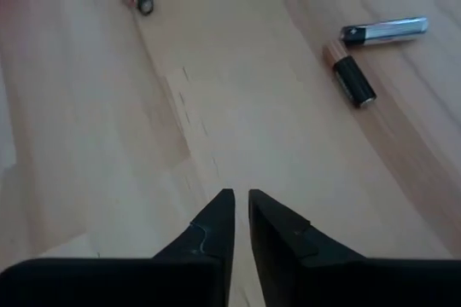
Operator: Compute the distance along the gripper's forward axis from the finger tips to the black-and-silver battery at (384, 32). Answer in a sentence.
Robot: Along where the gripper points, the separation between its tips and the black-and-silver battery at (384, 32) is 10.0 cm.
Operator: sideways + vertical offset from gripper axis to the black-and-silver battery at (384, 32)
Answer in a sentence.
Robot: The in-plane displacement from the gripper axis to the black-and-silver battery at (384, 32) amounts to 10.0 cm right and 6.7 cm up.
